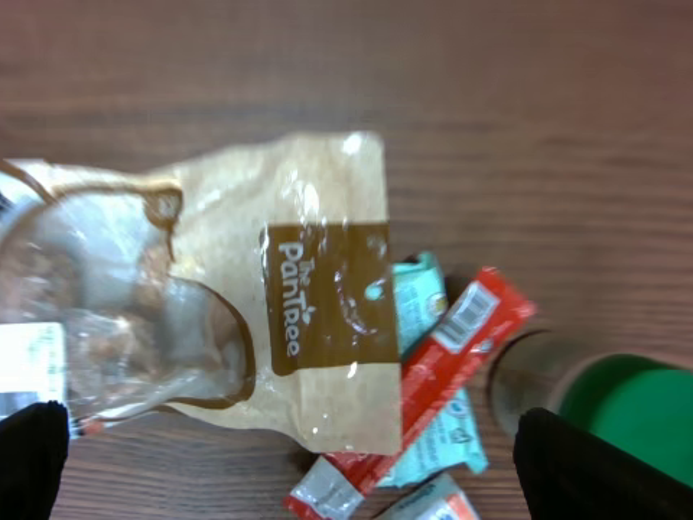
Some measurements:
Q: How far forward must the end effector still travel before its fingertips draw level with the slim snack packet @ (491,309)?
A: 12.1 cm in the pointing direction.
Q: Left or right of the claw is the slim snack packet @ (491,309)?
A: I'd say right.
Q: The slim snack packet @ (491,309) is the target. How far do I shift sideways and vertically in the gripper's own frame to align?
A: It's 9.4 cm right and 4.4 cm down in the gripper's frame.
